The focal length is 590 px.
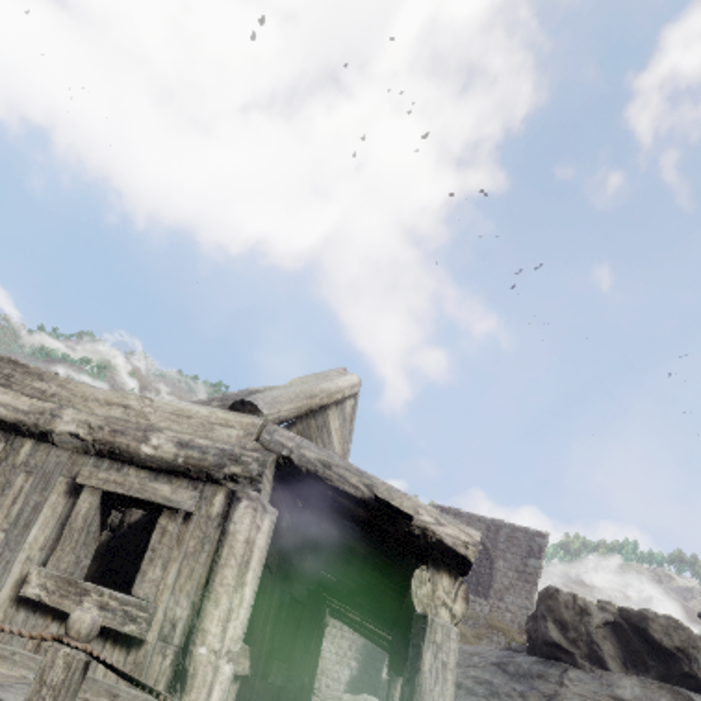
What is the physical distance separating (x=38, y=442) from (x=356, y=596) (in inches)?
253

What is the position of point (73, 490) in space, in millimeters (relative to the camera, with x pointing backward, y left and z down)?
(-5851, 2923, 1490)

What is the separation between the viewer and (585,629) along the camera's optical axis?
15.2 metres

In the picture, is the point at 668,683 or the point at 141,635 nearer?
the point at 141,635

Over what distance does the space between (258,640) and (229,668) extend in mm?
2399

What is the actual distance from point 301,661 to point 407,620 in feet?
12.8

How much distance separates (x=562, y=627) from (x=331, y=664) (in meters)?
17.5

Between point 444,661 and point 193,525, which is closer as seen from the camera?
point 444,661

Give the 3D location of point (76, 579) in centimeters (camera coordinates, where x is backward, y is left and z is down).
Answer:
(-516, 260, 218)

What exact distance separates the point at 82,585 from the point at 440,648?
10.9 feet

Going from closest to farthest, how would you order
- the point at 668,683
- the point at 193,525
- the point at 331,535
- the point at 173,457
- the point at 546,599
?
the point at 193,525 < the point at 173,457 < the point at 331,535 < the point at 668,683 < the point at 546,599

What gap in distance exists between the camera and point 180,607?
16.7 ft

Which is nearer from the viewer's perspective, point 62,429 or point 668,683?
point 62,429

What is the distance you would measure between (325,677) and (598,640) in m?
18.4

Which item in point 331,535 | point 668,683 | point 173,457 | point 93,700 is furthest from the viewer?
point 668,683

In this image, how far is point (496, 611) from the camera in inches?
1121

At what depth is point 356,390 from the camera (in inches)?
436

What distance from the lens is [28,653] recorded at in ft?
15.8

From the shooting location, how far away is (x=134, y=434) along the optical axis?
6079 millimetres

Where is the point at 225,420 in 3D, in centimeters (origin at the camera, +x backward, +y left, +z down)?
(-626, 136, 78)

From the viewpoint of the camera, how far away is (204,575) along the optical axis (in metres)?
5.25

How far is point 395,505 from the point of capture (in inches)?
211

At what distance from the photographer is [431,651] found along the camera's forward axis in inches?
191
